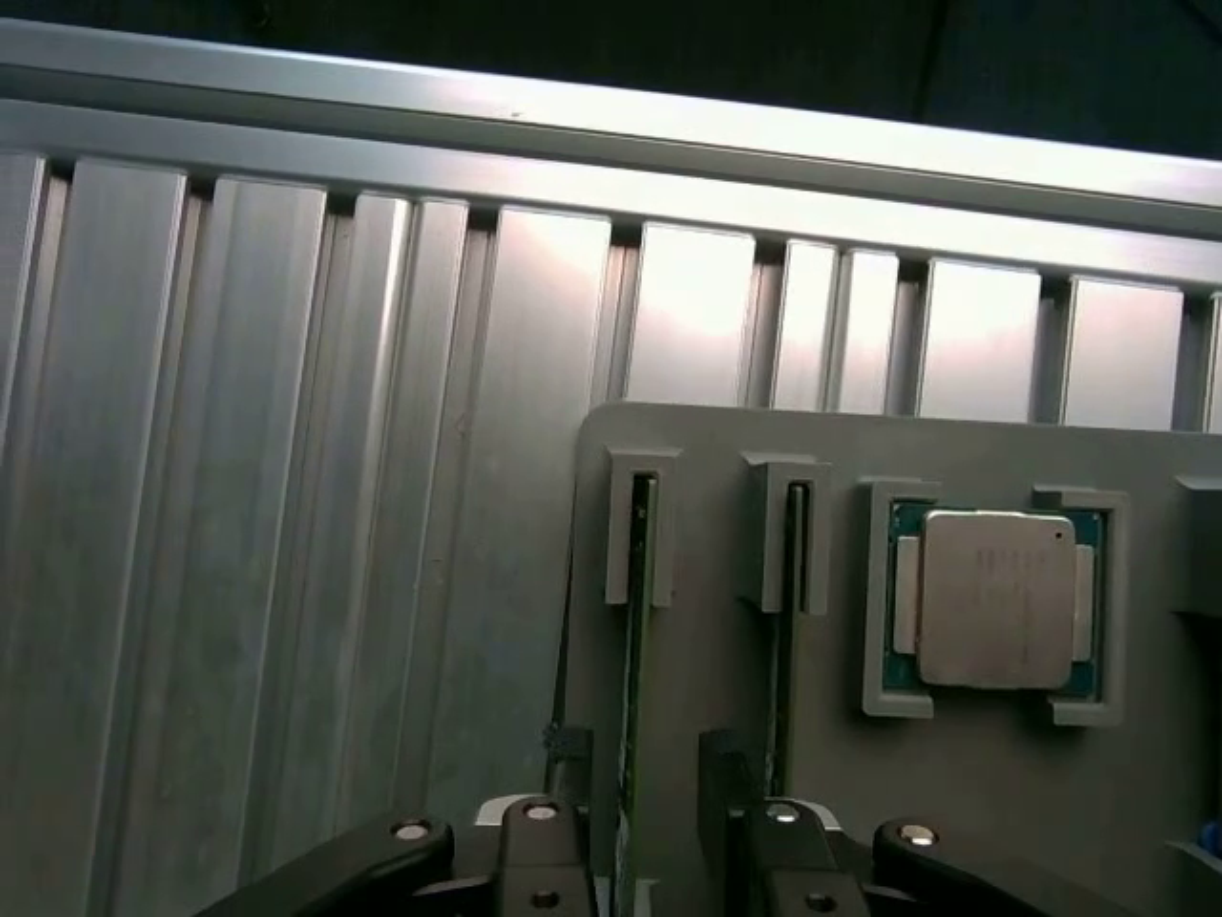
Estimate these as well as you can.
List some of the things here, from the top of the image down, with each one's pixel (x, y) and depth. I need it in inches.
silver computer processor: [997, 589], 7.1 in
gray plastic tray: [1098, 807], 7.6 in

